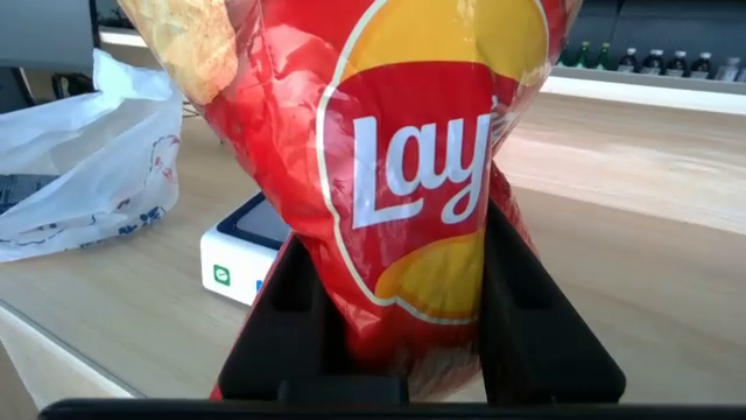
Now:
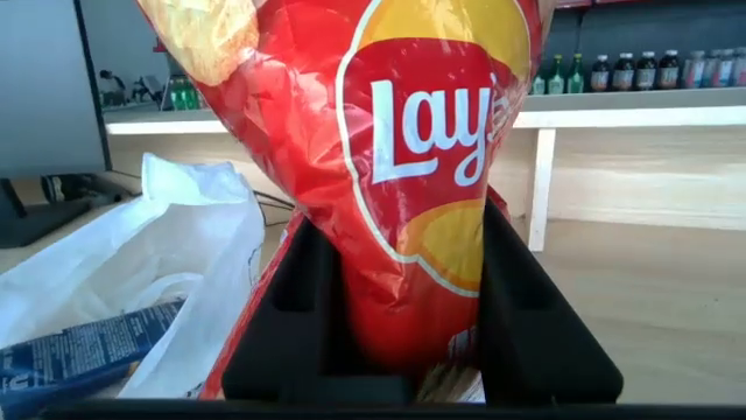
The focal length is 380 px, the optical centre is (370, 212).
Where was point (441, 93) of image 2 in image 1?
moved
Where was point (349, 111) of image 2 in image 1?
moved
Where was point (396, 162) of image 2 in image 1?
moved
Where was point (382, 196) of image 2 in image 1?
moved
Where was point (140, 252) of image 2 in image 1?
[97, 138]
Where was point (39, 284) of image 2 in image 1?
[7, 142]
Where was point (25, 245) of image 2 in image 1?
hidden
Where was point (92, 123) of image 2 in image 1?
[89, 29]
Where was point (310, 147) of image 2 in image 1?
moved
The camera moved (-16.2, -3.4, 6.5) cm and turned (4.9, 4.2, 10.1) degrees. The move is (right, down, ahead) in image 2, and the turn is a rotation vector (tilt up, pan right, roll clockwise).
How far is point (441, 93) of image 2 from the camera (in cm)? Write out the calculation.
Same point in image 1: it moved, so can't triangulate
Depth ≈ 6.7 cm
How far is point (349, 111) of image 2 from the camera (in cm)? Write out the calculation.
Same point in image 1: it moved, so can't triangulate
Depth ≈ 6.5 cm
